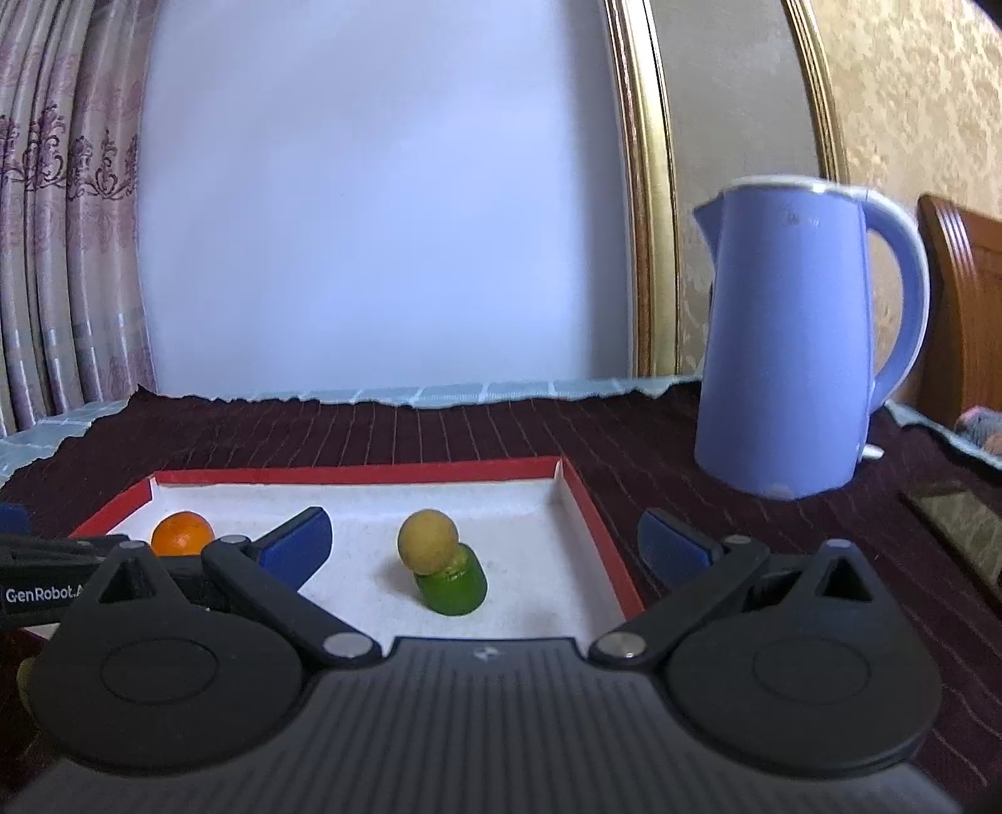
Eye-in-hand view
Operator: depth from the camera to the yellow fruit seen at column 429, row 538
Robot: About 0.196 metres.
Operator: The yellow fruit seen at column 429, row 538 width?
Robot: It's about 0.027 metres across.
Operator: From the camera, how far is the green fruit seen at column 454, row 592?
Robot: Estimated at 0.200 metres.
